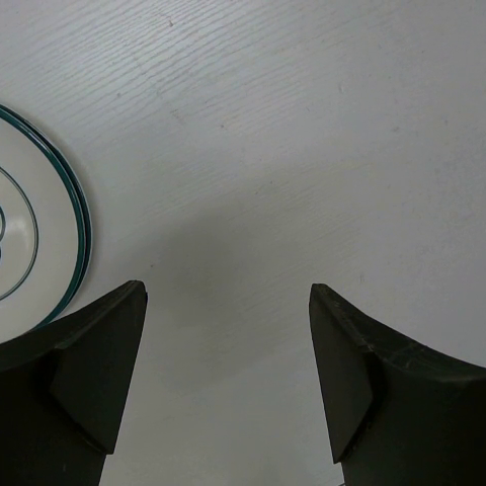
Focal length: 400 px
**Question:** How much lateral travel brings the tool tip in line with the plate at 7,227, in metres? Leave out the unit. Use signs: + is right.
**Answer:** -0.157

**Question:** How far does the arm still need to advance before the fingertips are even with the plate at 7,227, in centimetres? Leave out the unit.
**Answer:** 10.2

